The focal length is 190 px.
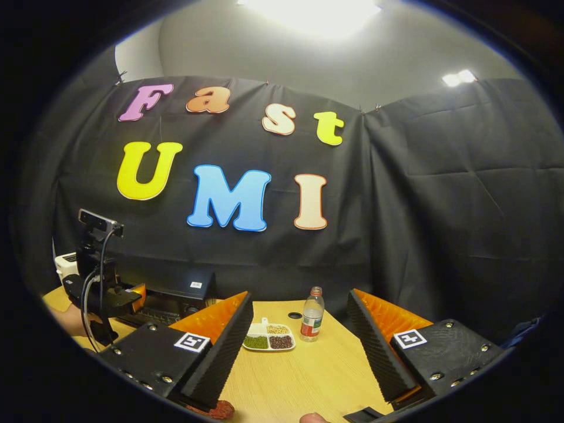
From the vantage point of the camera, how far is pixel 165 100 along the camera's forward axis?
2.293 feet

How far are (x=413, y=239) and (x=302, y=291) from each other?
57.6 centimetres

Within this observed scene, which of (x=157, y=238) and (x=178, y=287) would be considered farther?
(x=157, y=238)

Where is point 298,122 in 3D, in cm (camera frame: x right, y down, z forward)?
(8.2, -55.1, 92.2)

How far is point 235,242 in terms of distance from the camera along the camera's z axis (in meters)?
0.745

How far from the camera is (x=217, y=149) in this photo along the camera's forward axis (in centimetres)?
77.5

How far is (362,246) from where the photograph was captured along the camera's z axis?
0.860 m

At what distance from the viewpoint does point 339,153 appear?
95.4 centimetres

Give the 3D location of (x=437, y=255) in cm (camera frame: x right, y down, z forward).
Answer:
(64.8, 20.9, 56.8)

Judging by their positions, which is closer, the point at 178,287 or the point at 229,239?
the point at 178,287

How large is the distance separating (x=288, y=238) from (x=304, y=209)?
0.525 feet

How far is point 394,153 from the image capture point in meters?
0.838

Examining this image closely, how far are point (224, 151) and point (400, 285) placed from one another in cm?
105.3

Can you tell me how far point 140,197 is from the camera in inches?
25.92

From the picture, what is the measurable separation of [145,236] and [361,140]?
128.8 centimetres

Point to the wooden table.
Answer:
[301,382]

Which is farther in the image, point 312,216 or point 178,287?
point 312,216

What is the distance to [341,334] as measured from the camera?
451 mm
